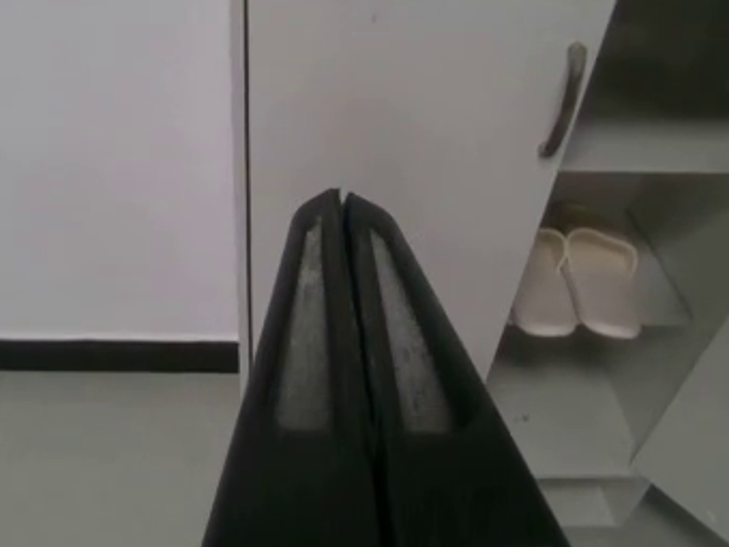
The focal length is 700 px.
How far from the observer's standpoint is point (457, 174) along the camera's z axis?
58.9 cm

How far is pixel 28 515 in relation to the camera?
988mm

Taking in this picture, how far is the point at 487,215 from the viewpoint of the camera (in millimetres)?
628

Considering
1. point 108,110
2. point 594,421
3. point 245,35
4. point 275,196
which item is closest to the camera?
point 245,35

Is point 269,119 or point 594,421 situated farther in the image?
point 594,421

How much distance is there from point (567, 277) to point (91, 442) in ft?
2.443

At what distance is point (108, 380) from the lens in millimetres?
1150

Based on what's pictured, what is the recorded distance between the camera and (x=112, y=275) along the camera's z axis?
1027mm

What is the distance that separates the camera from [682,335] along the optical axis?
89.7 cm

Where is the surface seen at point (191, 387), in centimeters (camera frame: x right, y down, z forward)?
(-29.0, 18.9, 116.0)

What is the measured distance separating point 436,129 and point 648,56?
1.487ft

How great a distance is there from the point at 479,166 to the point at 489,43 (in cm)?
10.8

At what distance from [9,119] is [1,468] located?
54.1cm

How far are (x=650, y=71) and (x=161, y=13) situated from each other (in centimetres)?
57.4

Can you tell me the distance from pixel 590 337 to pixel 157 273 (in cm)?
67.3

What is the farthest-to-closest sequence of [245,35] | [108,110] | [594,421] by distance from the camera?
[594,421]
[108,110]
[245,35]

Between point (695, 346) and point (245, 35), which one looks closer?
point (245, 35)

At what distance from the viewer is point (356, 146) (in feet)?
1.817

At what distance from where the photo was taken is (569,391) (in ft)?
3.524

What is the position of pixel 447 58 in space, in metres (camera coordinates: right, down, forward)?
(0.058, -0.155, 0.513)

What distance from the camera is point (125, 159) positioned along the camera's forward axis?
886mm

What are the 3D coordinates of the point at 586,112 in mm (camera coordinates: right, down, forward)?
(232, -171, 771)

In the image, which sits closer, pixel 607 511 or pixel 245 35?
pixel 245 35
